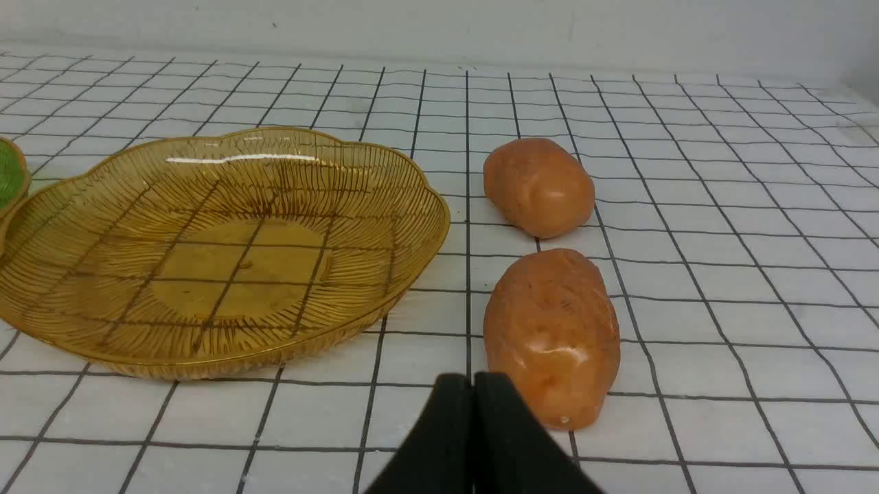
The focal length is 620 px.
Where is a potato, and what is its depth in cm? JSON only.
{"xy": [551, 326], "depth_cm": 27.6}
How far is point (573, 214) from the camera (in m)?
0.415
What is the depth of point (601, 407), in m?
0.288
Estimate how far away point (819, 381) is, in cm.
33.5
